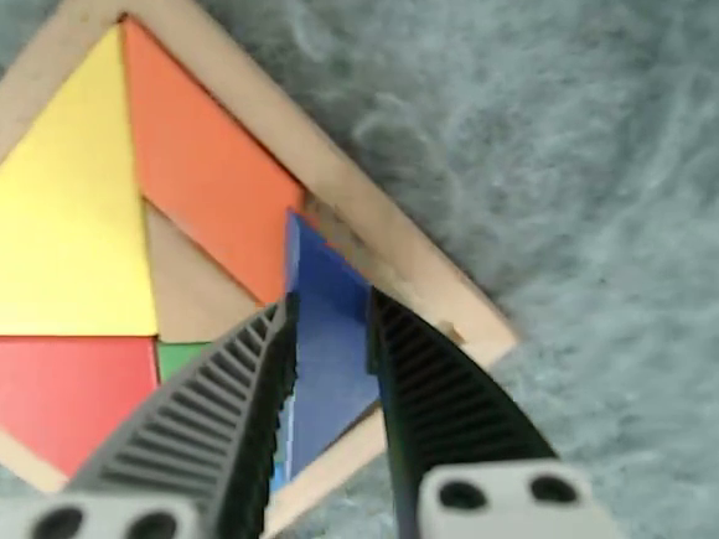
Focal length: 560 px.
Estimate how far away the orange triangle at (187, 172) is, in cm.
12.0
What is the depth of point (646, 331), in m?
0.138
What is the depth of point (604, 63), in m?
0.118
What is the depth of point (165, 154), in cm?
11.4
